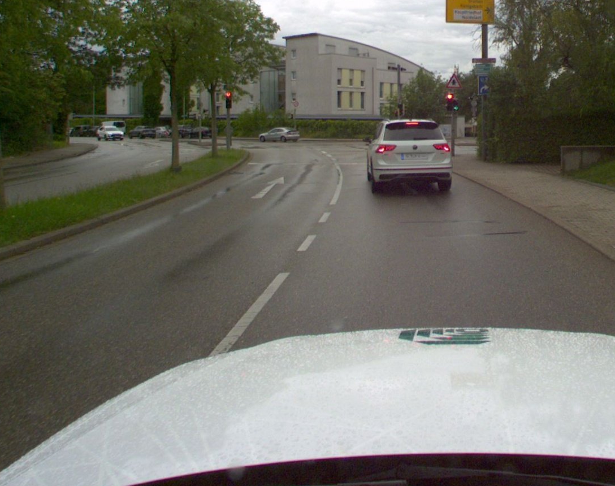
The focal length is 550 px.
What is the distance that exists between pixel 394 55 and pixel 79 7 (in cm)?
7017

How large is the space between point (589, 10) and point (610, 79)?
8.44 ft

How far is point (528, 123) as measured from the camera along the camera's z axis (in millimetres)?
18116

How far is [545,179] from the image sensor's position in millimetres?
12563

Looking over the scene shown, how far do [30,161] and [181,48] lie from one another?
726 inches

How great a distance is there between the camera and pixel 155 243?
8.11 meters

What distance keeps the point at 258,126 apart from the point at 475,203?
191ft

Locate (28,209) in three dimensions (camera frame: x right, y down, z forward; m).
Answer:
(-3.88, -0.59, 9.17)

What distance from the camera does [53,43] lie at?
909cm

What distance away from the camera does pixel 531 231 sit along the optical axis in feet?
23.7

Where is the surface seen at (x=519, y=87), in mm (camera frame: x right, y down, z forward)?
(7591, -5342, 18119)

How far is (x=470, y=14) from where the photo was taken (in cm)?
1982

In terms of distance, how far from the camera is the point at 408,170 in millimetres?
11264

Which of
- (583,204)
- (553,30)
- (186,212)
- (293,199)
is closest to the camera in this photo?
(583,204)

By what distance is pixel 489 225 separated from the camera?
793 cm

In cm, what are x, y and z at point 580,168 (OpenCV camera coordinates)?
(693, -172, 1288)

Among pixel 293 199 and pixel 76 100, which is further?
pixel 76 100

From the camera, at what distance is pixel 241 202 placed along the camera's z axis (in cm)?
1178

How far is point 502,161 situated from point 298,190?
9082 millimetres

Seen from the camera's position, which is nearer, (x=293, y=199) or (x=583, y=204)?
(x=583, y=204)

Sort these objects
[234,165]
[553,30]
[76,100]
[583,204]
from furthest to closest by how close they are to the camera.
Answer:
[76,100] → [234,165] → [553,30] → [583,204]

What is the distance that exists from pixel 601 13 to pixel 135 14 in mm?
14180

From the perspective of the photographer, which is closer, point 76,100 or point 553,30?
point 553,30
